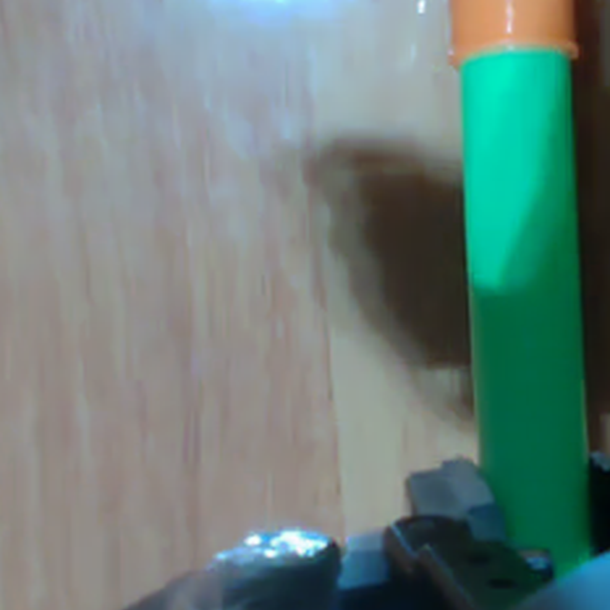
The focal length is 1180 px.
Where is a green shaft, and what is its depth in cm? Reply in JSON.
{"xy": [519, 113], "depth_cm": 18.1}
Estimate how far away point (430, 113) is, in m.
0.248
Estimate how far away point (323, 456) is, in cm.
27.9
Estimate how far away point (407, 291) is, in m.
0.262
